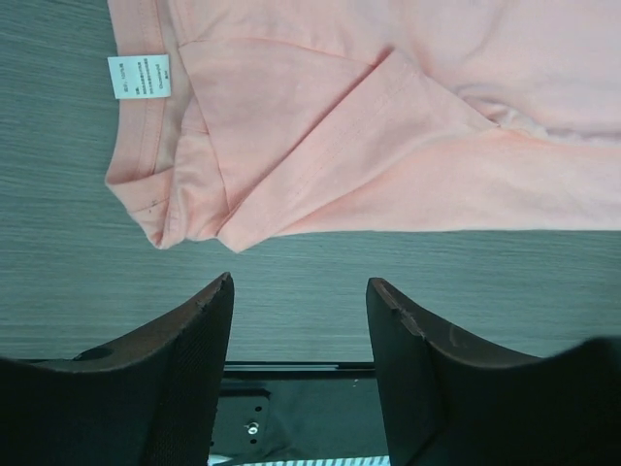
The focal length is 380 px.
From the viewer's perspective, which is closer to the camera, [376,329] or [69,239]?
[376,329]

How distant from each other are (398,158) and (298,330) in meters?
0.170

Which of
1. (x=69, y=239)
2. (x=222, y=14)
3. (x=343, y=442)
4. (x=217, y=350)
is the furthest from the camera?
(x=343, y=442)

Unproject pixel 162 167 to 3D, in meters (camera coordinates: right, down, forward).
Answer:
(-0.105, -0.048, 0.267)

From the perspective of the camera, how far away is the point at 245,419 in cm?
35.7

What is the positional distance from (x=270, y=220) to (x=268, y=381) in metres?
0.158

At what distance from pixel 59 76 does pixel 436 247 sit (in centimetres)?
30.7

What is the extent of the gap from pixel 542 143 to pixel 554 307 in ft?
0.587

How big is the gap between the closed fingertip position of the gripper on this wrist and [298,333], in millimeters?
203

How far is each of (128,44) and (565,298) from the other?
1.478ft

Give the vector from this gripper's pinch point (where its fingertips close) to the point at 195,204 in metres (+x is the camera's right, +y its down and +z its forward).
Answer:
(-0.080, -0.040, 0.124)

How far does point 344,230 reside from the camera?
31.2 centimetres

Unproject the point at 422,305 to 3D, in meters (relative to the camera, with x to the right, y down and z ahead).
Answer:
(0.104, 0.066, 0.357)

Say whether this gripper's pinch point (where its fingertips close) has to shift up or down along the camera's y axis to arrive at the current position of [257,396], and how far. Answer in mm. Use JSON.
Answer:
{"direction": "down", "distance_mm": 131}

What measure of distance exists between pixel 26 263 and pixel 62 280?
0.025 meters

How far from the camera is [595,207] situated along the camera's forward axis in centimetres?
35.8

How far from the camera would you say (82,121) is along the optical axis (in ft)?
0.808

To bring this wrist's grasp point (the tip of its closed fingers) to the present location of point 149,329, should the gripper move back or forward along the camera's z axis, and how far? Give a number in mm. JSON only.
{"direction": "back", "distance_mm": 59}

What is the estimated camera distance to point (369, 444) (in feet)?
1.326

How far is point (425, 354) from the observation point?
79 millimetres

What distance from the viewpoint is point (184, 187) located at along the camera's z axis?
0.870ft

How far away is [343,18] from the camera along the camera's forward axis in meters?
0.256

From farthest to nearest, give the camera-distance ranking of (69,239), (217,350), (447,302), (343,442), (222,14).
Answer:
1. (343,442)
2. (447,302)
3. (69,239)
4. (222,14)
5. (217,350)

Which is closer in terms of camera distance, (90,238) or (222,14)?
(222,14)

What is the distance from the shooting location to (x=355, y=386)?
374 millimetres

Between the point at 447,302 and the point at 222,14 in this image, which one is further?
the point at 447,302

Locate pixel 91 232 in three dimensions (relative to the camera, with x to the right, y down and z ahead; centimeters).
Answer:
(-15.8, -0.2, 27.2)
